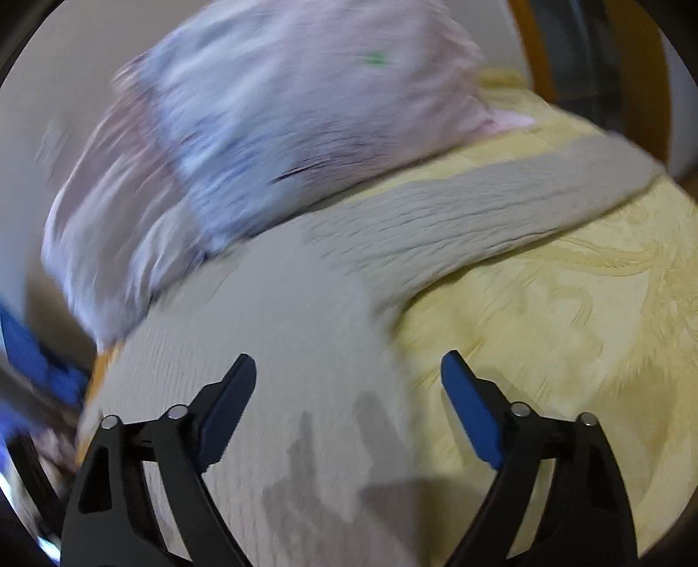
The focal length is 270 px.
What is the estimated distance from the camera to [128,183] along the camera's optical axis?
0.907 ft

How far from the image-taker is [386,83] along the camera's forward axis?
202 mm

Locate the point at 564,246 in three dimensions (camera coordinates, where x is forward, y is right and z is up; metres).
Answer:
(0.140, 0.149, 0.026)

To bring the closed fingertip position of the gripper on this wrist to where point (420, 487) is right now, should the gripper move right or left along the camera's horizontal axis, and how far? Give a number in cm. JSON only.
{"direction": "right", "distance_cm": 3.4}

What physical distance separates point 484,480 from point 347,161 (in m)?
0.279

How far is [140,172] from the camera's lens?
0.916 ft

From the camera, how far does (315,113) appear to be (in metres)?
0.221

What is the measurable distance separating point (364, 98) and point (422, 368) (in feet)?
0.774

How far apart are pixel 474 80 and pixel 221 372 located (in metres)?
0.426

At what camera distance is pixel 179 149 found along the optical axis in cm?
26.9

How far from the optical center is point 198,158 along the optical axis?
264mm

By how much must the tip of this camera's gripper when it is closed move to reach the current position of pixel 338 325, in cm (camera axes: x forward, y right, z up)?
(5.8, -0.9, 0.7)

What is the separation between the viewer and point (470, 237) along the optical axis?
18.4cm

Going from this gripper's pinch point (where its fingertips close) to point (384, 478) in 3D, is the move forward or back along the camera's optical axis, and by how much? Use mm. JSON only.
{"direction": "back", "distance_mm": 23}

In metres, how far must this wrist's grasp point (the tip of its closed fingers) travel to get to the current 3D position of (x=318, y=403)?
0.050

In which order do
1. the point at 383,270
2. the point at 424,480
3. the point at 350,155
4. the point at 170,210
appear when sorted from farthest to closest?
1. the point at 170,210
2. the point at 350,155
3. the point at 383,270
4. the point at 424,480

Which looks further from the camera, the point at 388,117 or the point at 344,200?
the point at 344,200

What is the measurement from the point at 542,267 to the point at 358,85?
0.725ft

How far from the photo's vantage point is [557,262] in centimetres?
13.7

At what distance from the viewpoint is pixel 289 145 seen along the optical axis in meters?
0.241

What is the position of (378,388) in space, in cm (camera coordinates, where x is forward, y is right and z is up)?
(14.1, 1.7, -5.8)

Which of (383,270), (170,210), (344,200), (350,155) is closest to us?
(383,270)

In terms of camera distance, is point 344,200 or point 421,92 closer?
point 421,92

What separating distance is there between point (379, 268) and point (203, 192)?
243mm

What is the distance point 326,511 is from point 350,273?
0.566ft

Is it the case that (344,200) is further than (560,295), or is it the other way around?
(344,200)

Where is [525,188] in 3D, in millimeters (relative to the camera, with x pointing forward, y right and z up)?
(185, 153, 82)
